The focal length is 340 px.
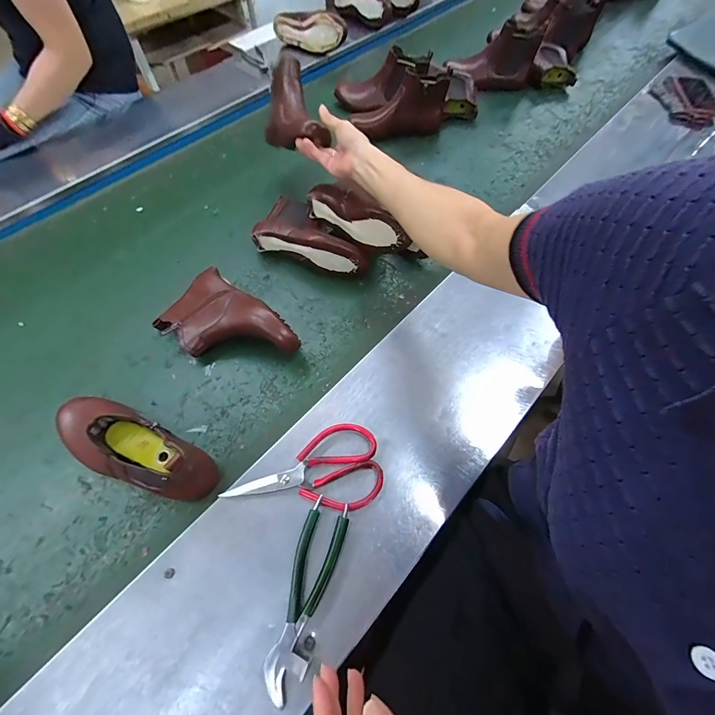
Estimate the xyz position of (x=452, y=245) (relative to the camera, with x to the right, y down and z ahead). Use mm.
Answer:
(110, -129, 390)

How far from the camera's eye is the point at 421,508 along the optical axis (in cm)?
43.5

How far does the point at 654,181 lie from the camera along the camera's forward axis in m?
0.180

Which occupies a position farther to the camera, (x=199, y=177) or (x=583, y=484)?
(x=199, y=177)

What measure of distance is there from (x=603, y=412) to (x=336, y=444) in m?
0.328

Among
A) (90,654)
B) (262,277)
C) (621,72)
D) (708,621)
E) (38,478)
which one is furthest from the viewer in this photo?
(621,72)

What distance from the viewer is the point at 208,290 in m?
0.558

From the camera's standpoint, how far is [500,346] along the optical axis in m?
0.532

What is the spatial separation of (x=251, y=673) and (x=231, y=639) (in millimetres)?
38

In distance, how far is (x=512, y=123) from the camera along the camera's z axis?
0.873 meters

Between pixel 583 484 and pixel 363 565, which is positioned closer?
pixel 583 484

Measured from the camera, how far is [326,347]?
0.574m

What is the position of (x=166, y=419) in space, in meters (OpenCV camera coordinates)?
(-0.293, 0.096, 0.519)

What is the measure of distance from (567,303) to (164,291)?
657 millimetres

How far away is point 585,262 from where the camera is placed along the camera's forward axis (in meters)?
0.212

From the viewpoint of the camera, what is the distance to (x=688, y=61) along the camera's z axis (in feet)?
3.079

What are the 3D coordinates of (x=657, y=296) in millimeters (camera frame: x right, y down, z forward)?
(149, -30, 168)

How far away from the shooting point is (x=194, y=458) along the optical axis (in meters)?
0.446

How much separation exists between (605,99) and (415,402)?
1.045 m

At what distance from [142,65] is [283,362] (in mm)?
1549

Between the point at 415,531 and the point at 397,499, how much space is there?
0.042 metres

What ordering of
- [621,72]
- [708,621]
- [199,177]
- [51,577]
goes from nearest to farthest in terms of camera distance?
[708,621], [51,577], [199,177], [621,72]
